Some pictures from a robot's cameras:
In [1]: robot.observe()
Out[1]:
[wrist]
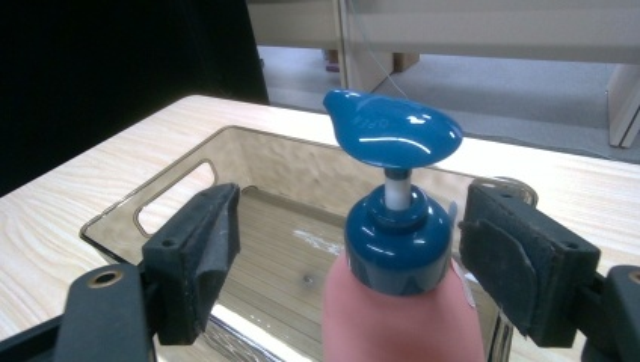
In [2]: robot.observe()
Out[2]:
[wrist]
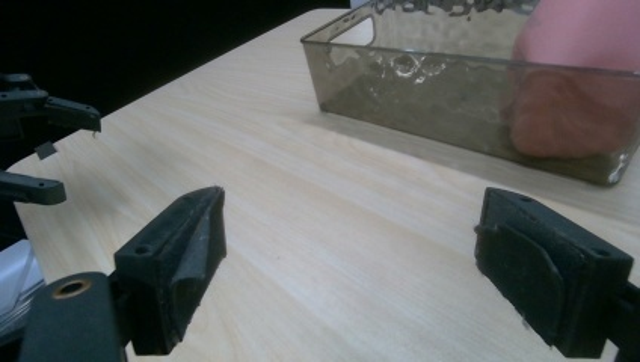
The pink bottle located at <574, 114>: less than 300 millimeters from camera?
yes
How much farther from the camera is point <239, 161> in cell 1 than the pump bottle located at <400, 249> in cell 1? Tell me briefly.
Estimated 228 millimeters.
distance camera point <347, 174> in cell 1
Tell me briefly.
Depth: 277 millimeters.
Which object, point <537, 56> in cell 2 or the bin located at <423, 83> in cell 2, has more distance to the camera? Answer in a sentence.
The farther one is the bin located at <423, 83> in cell 2.
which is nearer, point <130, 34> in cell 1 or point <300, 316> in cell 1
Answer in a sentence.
I'd say point <300, 316> in cell 1.
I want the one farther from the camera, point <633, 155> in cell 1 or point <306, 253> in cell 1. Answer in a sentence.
Point <633, 155> in cell 1, it's more distant.
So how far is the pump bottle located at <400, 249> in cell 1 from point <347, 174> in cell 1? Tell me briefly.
Just about 175 millimeters.
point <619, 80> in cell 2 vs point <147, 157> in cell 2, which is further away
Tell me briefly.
point <147, 157> in cell 2
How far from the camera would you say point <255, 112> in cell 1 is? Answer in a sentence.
I'd say 509 millimeters.
